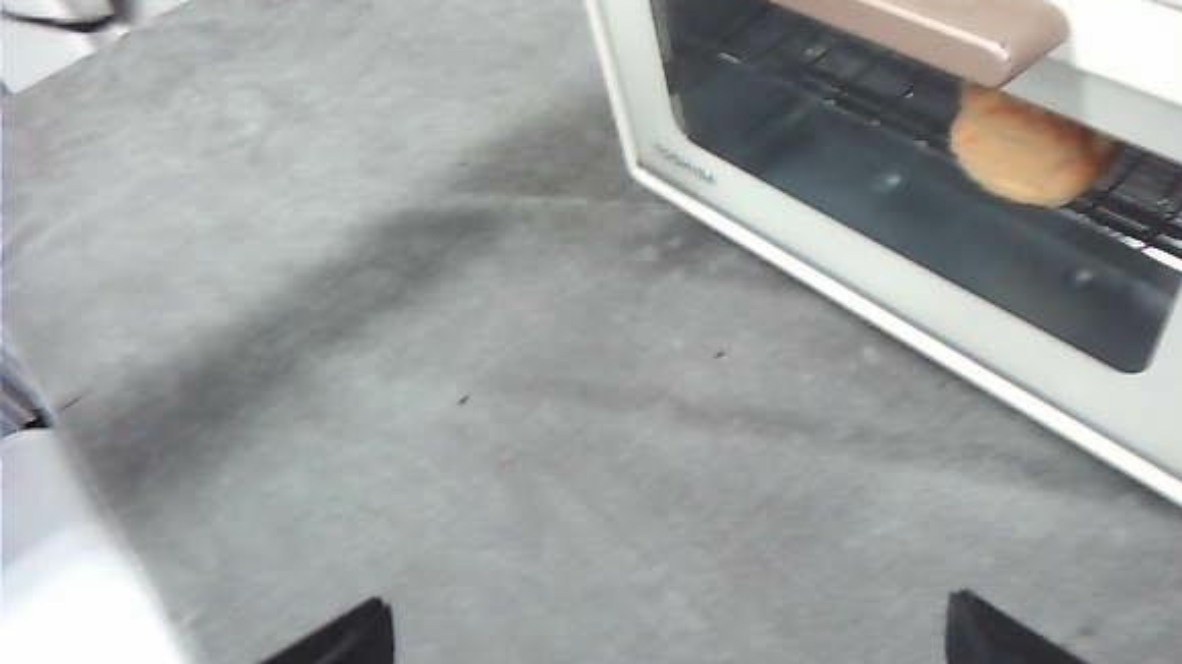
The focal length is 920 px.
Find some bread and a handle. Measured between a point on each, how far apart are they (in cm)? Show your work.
Bread: at (1026, 153), depth ≈ 29.8 cm
Handle: at (975, 31), depth ≈ 22.3 cm
Offset across the image ≈ 4.2 cm
Depth offset = 29.8 − 22.3 = 7.5 cm
Distance = √(offset across the image² + depth offset²) = √(4.2² + 7.5²) = 8.6 cm
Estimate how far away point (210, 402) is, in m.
0.462
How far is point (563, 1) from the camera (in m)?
0.622
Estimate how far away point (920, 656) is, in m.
0.329
